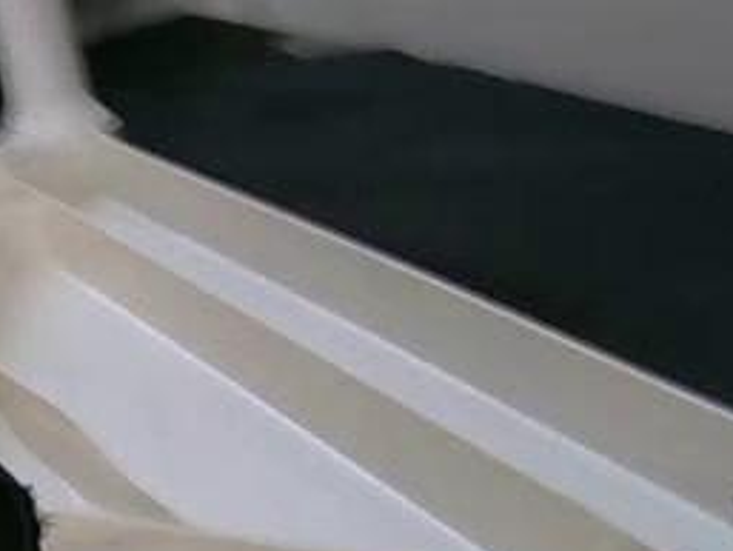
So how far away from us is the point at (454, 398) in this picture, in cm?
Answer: 33.4 cm
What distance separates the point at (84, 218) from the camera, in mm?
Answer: 462 mm
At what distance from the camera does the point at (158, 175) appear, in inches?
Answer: 18.8 in
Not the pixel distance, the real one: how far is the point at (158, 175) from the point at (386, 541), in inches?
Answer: 9.1 in
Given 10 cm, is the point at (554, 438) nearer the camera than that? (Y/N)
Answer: N
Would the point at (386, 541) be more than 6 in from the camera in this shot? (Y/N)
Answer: Y
